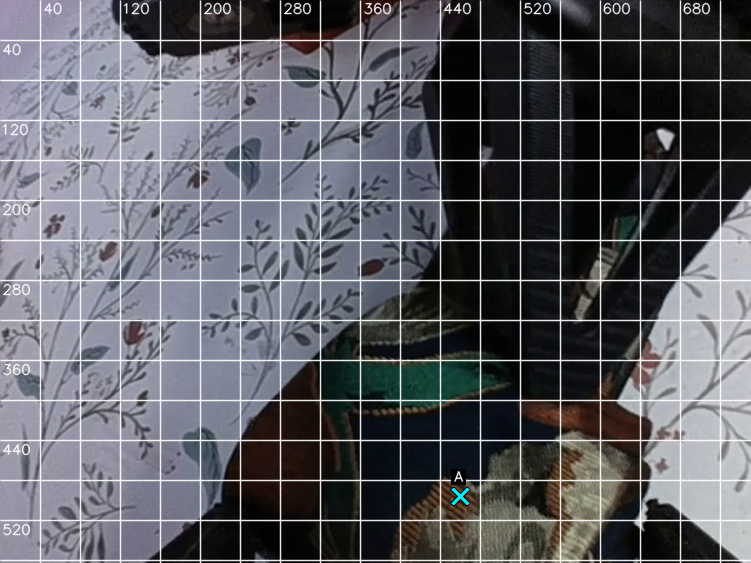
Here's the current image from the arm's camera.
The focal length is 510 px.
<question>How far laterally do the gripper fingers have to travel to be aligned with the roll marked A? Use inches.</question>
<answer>right by 0.1 inches</answer>
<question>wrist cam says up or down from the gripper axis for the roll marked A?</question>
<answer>up</answer>
